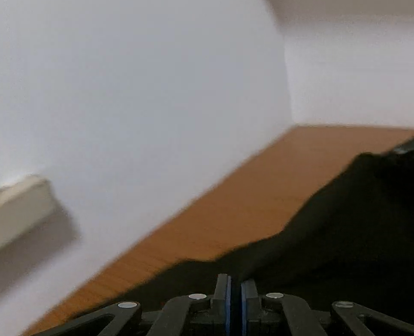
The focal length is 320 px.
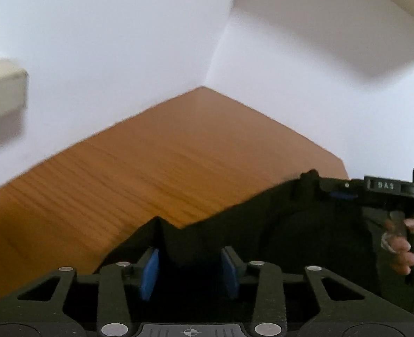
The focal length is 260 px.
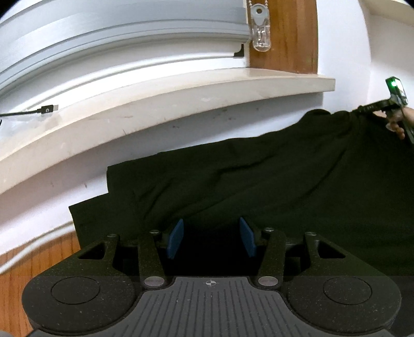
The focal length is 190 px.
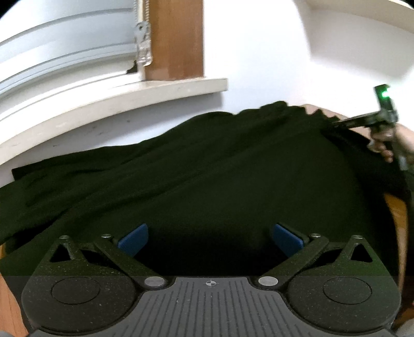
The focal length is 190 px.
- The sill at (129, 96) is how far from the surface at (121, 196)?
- ~141 mm
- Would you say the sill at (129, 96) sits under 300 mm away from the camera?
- yes
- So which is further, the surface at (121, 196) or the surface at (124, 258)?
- the surface at (121, 196)
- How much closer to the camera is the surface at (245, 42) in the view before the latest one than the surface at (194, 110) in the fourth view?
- 83 mm
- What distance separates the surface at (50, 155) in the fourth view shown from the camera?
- ~217 mm
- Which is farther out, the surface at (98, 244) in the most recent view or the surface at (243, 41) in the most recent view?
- the surface at (243, 41) in the most recent view
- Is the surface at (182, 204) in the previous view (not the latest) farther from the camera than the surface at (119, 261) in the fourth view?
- yes
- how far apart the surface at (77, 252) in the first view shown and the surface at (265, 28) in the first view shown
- ~496 mm
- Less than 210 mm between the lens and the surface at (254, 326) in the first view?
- yes
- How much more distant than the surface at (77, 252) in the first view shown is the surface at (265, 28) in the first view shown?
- ~294 mm
